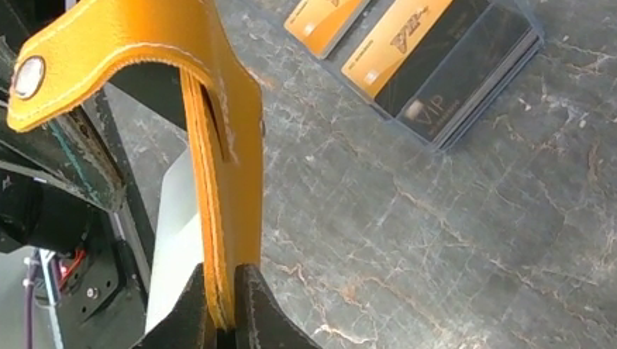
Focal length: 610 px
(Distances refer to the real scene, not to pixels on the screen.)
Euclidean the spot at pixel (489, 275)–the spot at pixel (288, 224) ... 0.150 m
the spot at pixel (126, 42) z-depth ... 0.105 m
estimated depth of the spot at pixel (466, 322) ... 0.342 m
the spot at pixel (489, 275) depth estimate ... 0.343 m
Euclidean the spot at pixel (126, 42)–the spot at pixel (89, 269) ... 0.499 m
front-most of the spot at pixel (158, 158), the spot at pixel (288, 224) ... the spot at pixel (288, 224)
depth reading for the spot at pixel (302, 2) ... 0.484 m
